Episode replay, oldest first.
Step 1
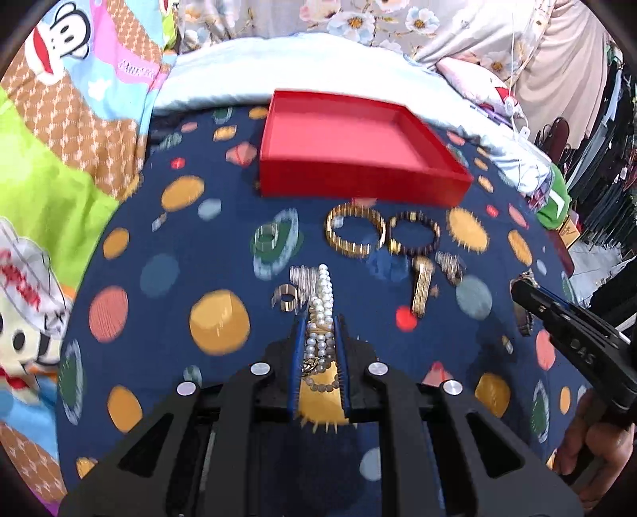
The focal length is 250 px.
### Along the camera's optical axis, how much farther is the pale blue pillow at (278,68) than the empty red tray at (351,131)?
The pale blue pillow at (278,68) is 11.3 cm farther back.

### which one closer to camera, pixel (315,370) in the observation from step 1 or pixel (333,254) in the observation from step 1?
Closer: pixel (315,370) in the observation from step 1

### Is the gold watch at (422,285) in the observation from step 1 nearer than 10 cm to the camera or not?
No.

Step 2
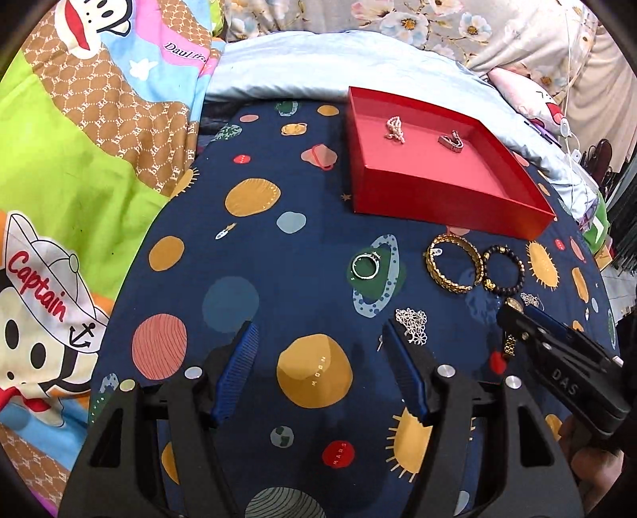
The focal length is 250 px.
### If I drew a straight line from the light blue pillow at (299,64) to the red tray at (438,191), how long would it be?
Straight line: 44.8 cm.

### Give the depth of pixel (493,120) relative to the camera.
Around 39.2 cm.

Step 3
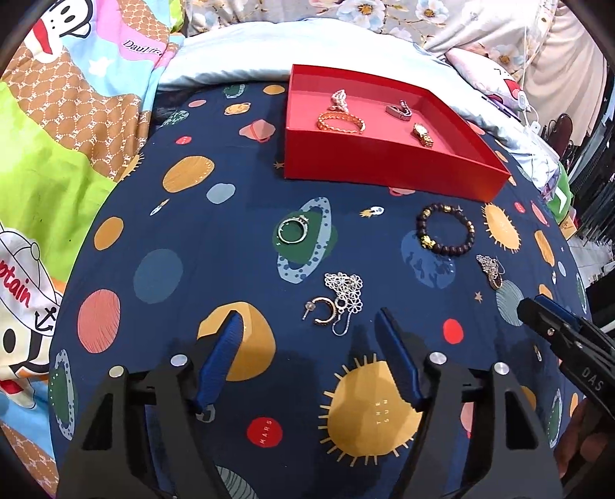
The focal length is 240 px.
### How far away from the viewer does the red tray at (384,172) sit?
The red tray at (384,172) sits about 19.0 cm away.

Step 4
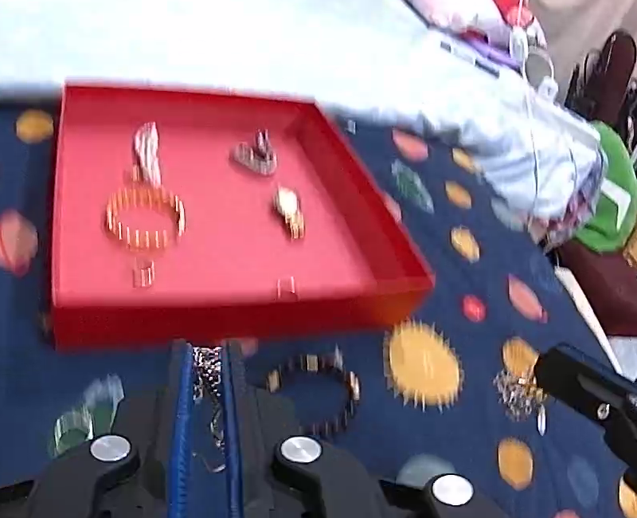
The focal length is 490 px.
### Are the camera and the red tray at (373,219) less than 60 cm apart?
Yes.

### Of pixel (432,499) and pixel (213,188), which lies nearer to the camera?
Pixel (432,499).

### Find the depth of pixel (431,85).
Roughly 68.9 cm.

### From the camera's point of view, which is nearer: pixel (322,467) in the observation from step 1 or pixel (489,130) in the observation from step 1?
Pixel (322,467) in the observation from step 1 is in front.

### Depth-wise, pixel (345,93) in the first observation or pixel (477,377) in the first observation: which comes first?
Pixel (477,377) in the first observation is closest.

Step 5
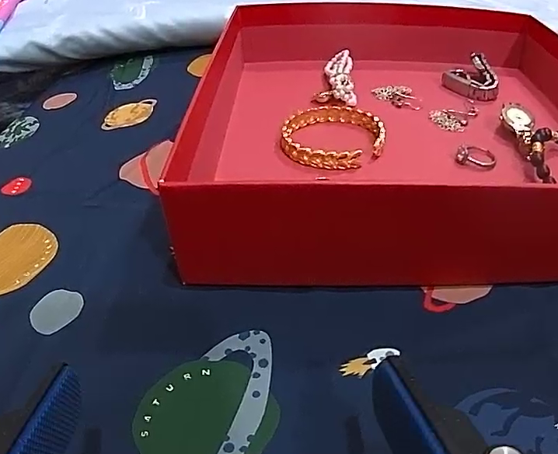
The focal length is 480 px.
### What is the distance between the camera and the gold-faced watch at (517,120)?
25.9 cm or so.

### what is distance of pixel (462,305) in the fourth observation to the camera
It's 40.7 cm away.

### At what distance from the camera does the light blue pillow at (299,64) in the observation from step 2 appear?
The light blue pillow at (299,64) in the observation from step 2 sits about 40.3 cm away.

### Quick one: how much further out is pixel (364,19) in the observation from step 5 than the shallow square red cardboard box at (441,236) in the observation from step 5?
Around 17.4 cm deeper.

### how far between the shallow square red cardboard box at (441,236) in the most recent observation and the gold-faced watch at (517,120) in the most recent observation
Around 14.6 cm, point to point.

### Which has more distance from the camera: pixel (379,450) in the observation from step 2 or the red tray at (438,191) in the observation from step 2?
The red tray at (438,191) in the observation from step 2 lies farther out.

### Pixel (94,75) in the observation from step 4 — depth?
That's 39.6 cm.

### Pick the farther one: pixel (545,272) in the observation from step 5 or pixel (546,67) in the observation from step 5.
The farther one is pixel (546,67) in the observation from step 5.

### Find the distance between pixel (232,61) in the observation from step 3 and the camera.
Somewhere near 31.1 cm.

